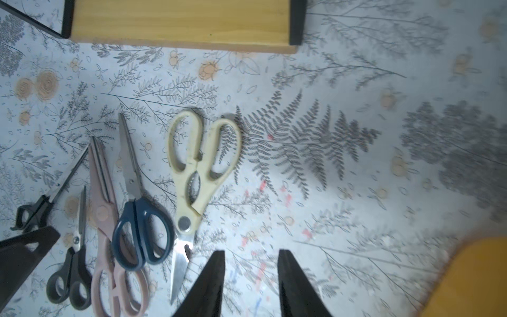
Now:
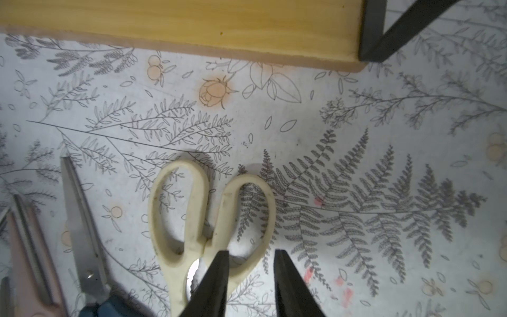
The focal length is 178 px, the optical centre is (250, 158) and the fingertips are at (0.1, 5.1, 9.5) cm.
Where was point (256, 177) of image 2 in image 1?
[230, 120]
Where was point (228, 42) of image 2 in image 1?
[214, 39]
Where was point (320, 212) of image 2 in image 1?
[270, 144]
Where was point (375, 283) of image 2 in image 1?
[306, 191]
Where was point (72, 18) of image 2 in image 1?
[129, 31]
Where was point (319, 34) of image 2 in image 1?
[267, 30]
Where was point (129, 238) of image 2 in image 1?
[154, 163]
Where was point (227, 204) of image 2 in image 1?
[211, 135]
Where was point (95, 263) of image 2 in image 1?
[135, 176]
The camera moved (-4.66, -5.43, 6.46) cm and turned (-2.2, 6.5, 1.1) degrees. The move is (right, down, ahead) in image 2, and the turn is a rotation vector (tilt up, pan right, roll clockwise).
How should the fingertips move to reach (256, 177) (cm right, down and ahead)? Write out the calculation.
Same point in image 1: (230, 120)
Lens distortion: small
Without the rotation = (230, 120) rotated by (2.2, -6.5, -1.1) degrees = (208, 113)
Disparity in y = 113 - 177 = -64 px
Pixels from centre = 113 - 158 = -45 px
Depth = (focal length * move down - pixels from centre * move ahead) / disparity = (178 * (-5.43) - (-45) * 6.46) / (-64) = (-966.54 - (-290.7)) / (-64) = -675.84 / (-64) = 10.6 cm
Right of the camera = (x - centre x) * depth / focal length = (256 - 250) * 10.6 / 178 = 0.4 cm
Down from the camera = (y - centre y) * depth / focal length = (177 - 158) * 10.6 / 178 = 1.1 cm
From the fingertips = (right, down, depth) - fingertips = (0.4, 1.1, 10.6) - (0.1, 5.1, 9.5) = (0.3, -4.0, 1.1) cm
Between the fingers? no
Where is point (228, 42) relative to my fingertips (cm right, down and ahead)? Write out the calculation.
Same point in image 1: (214, 39)
Lens distortion: small
Without the rotation = (214, 39) rotated by (2.2, -6.5, -1.1) degrees = (189, 26)
Disparity in x = 189 - 228 = -39 px
Pixels from centre = 189 - 250 = -61 px
Depth = (focal length * move right - pixels from centre * move ahead) / disparity = (178 * (-4.66) - (-61) * 6.46) / (-39) = (-829.48 - (-394.06)) / (-39) = -435.42 / (-39) = 11.2 cm
Right of the camera ≈ -1.4 cm
Down from the camera ≈ -6.8 cm
From the fingertips = (right, down, depth) - fingertips = (-1.4, -6.8, 11.2) - (0.1, 5.1, 9.5) = (-1.5, -11.9, 1.7) cm
Between the fingers? no
